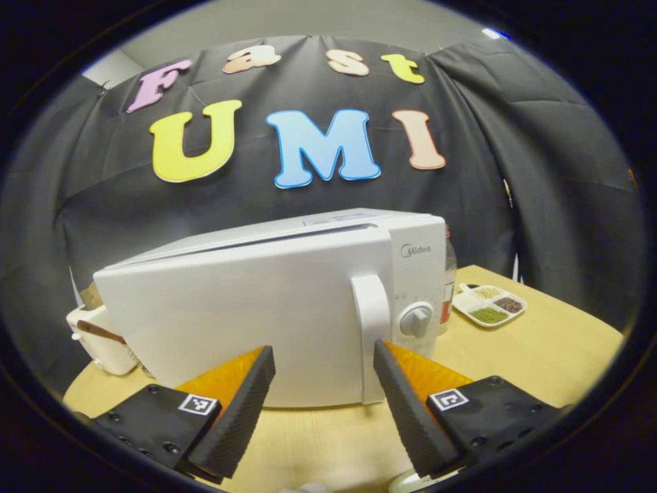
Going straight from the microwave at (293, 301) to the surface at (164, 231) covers 62.5 cm.
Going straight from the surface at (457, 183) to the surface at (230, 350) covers 95.4 cm.
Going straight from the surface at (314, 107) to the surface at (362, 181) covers 36.7 cm.
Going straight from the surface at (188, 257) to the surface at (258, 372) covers 11.9 cm.
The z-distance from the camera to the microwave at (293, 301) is 16.1 cm.
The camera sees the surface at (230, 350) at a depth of 16.9 cm.
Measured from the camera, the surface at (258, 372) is 10.1 cm away.
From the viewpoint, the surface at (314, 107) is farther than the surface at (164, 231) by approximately 10.8 cm.
